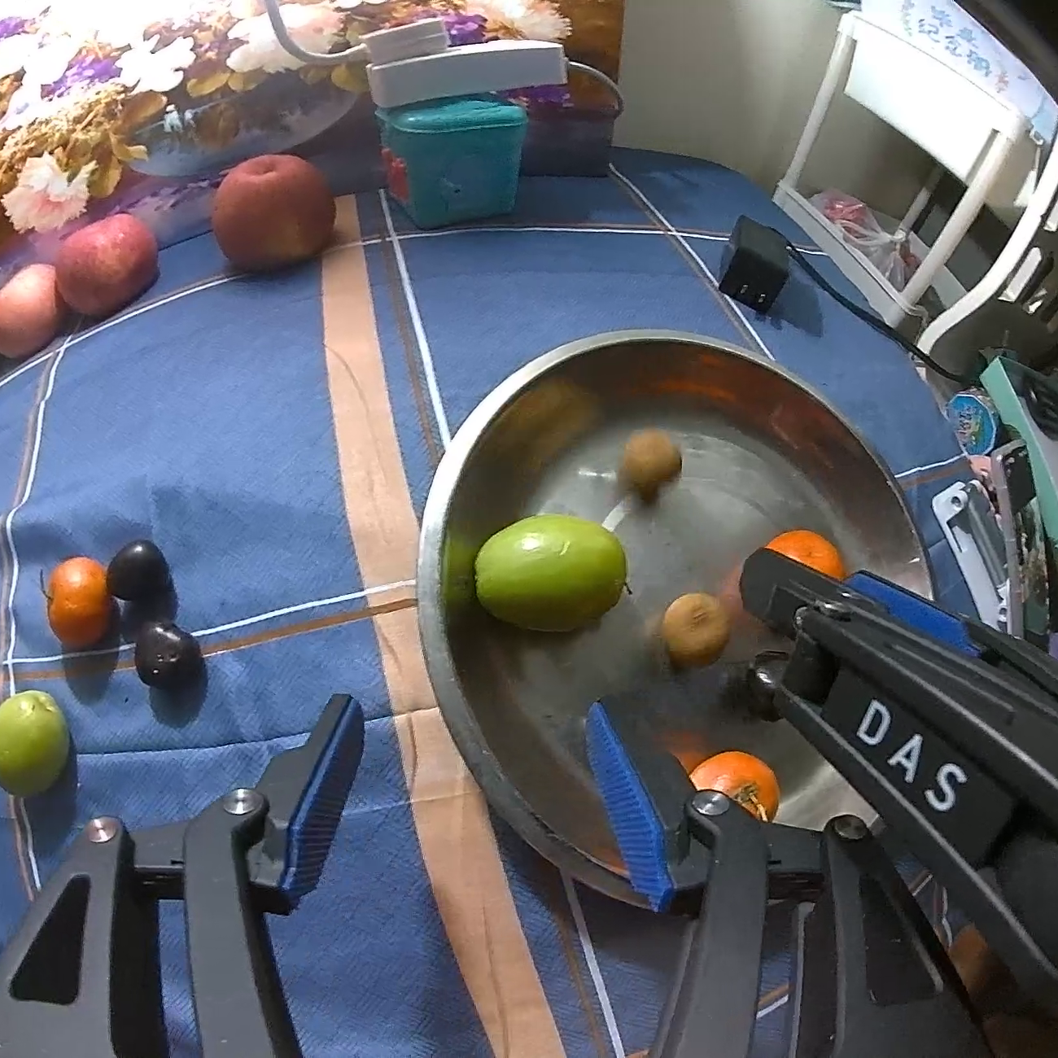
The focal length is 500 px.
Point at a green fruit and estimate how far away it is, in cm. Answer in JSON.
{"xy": [553, 570], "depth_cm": 15.8}
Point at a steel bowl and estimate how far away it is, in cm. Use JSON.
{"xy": [771, 461], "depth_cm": 21.3}
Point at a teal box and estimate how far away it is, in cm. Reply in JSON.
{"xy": [450, 152], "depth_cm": 21.8}
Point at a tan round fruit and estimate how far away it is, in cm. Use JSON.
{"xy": [694, 626], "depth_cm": 17.1}
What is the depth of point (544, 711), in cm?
17.4
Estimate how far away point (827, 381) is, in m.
0.24
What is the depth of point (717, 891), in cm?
5.3
